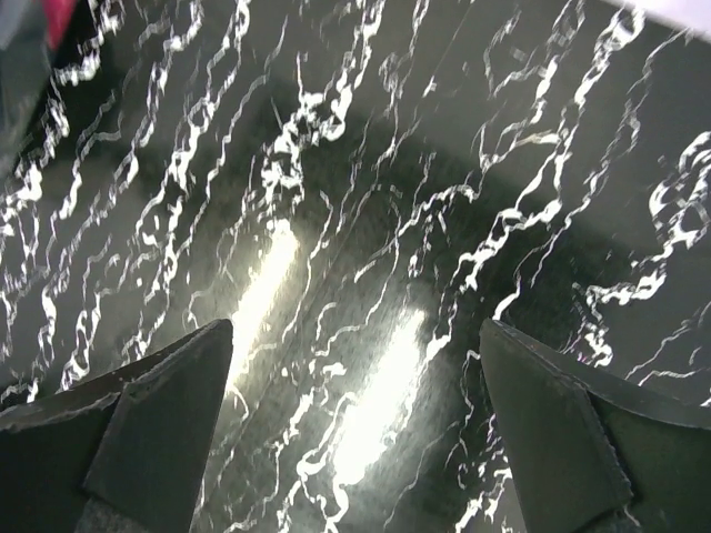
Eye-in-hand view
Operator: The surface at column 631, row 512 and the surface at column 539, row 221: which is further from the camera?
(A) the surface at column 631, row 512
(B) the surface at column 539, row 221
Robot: B
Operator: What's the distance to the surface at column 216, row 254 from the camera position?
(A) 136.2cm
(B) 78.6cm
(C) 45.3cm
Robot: C
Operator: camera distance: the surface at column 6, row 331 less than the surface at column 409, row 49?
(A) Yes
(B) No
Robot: B
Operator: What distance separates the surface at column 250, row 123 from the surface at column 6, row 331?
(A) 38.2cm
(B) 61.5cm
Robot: A
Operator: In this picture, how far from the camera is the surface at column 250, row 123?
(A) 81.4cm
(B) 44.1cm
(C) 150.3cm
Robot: B
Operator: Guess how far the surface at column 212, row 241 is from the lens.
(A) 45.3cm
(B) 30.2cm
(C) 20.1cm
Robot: A
